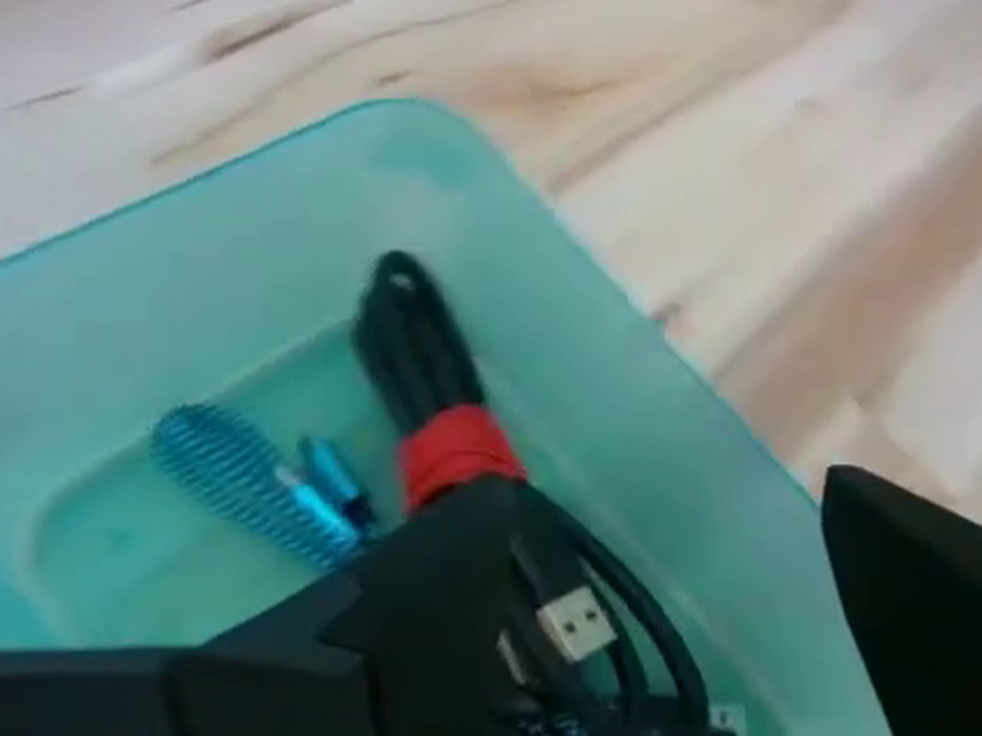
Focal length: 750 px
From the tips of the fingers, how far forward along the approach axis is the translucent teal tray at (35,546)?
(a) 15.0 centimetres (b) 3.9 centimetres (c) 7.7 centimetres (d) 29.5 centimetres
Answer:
b
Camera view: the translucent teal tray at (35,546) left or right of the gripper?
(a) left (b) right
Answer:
a
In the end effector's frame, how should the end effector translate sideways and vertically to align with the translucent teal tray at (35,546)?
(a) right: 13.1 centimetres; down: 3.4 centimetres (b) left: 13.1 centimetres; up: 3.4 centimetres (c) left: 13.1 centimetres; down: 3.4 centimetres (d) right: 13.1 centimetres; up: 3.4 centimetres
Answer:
c
